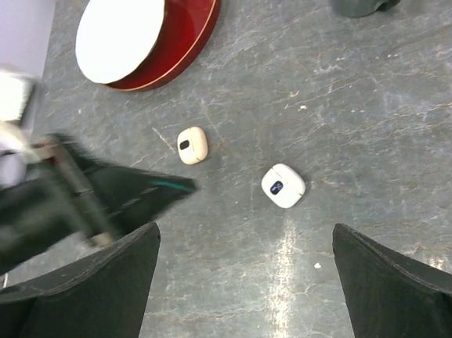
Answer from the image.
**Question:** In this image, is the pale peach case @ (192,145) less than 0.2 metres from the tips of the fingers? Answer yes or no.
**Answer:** No.

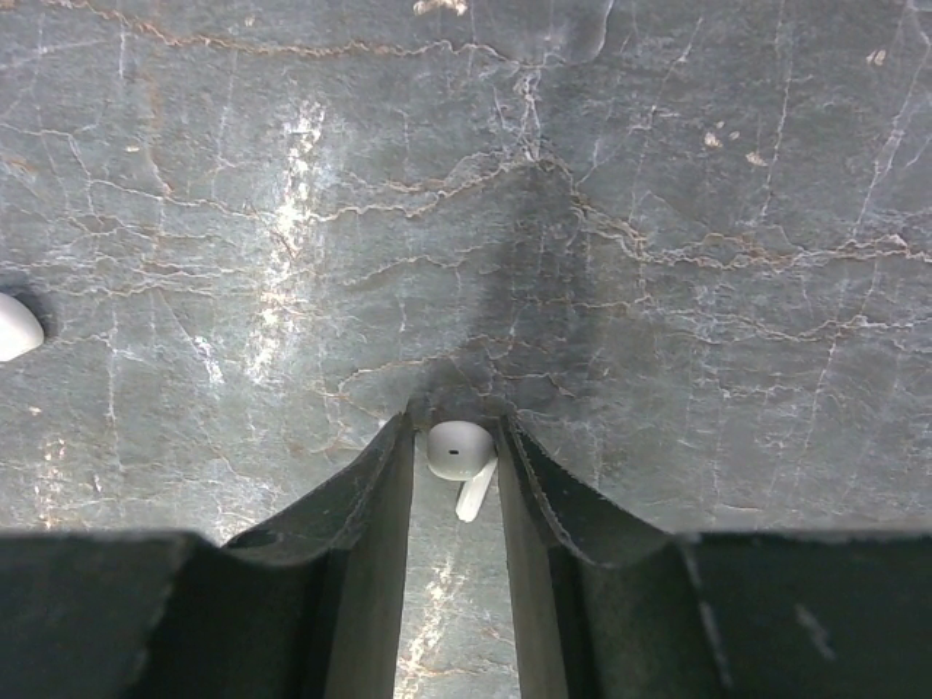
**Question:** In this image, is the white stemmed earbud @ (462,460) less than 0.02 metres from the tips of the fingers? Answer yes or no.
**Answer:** Yes.

